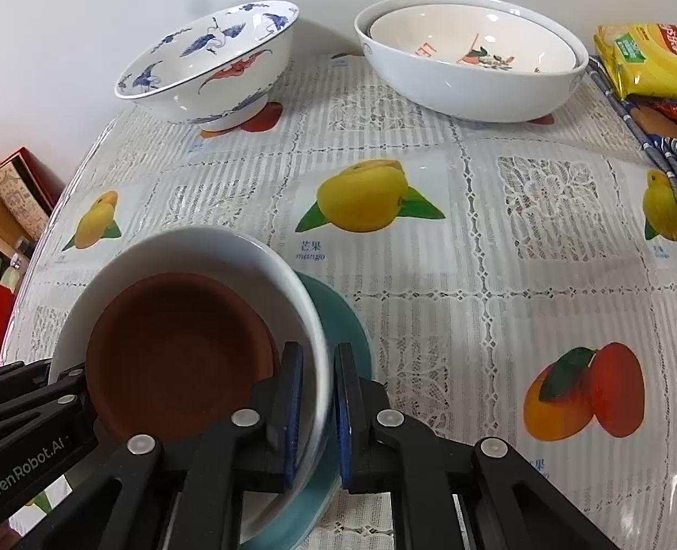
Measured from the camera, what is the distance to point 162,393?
4.29 inches

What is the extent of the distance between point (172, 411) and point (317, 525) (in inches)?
3.42

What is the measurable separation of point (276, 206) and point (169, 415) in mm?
147

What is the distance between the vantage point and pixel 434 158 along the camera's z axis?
0.686 ft

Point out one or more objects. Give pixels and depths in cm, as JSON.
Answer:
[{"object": "smaller printed bowl", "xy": [466, 42], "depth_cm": 26.3}, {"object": "big white bowl", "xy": [472, 86], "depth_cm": 17.4}, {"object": "tablecloth", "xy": [504, 289], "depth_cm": 16.7}, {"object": "blue crane bowl", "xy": [209, 59], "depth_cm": 29.6}]

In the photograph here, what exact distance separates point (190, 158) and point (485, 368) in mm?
275

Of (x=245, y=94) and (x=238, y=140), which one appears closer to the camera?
(x=245, y=94)

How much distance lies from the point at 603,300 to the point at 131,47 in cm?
54.2

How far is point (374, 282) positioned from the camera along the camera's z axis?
0.18 metres

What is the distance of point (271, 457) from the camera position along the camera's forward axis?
0.07m

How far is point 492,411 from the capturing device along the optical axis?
0.14 metres

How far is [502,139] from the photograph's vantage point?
0.697 ft

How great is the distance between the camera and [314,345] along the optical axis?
9.8 cm

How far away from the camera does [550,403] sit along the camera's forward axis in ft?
0.44

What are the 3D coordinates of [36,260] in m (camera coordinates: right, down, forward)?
(-0.316, -0.013, 0.249)

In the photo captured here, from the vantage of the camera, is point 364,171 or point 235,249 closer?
point 235,249

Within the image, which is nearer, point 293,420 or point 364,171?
point 293,420

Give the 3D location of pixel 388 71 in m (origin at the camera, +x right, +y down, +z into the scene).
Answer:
(0.037, -0.142, 0.205)
